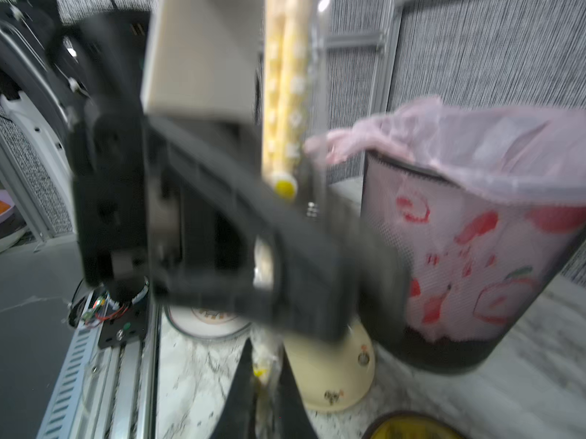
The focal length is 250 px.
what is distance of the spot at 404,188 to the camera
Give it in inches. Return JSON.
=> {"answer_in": 10.3}
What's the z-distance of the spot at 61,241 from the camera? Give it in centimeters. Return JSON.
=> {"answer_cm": 58.2}
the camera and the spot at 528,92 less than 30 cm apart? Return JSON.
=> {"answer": false}
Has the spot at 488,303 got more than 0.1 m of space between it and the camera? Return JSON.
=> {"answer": true}
